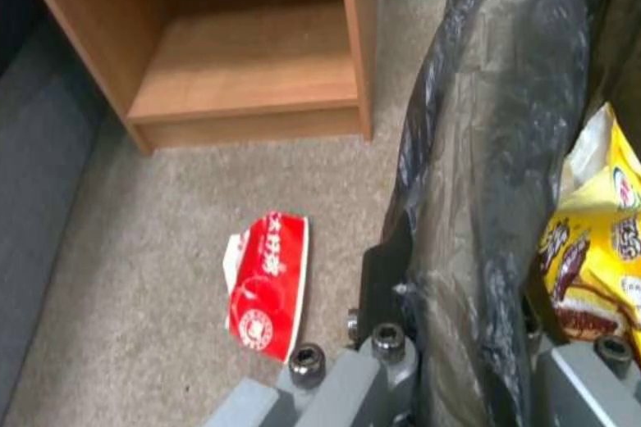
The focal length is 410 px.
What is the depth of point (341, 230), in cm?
60.5
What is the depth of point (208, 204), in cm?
65.3
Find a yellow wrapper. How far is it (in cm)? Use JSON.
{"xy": [611, 243], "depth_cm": 23.2}
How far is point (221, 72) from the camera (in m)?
0.685
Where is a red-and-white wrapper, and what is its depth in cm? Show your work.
Position in the image: (266, 260)
Endpoints: (225, 279), (304, 290)
Apparent span = √((304 − 225)² + (290 − 279)²) = 80 px
Physical span ≈ 10.0 cm
Distance = focal length × physical span / apparent span = 410 × 10.0 / 80 = 51.2 cm
